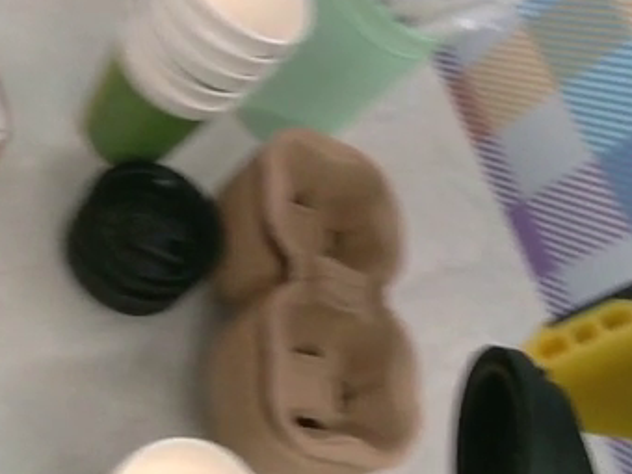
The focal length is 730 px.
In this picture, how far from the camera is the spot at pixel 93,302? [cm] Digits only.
44.6
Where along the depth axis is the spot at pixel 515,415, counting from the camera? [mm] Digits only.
239
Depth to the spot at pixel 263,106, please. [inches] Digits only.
23.3
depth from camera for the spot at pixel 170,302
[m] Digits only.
0.439
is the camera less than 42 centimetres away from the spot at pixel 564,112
no
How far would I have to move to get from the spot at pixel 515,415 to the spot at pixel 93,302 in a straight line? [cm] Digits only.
28.9
